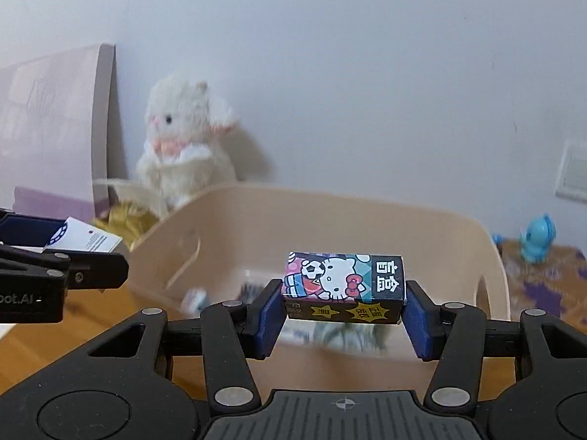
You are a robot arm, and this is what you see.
Which side of the blue toy @ <538, 235> would you tap to send it away from the middle of the picture, left or right? left
Suppose the white box @ <85, 240> gets nudged to the left in the picture; would it end up more centred? no
To set a cup down right next to the blue toy @ <538, 235>, which side of the image should it go on, left or right? right
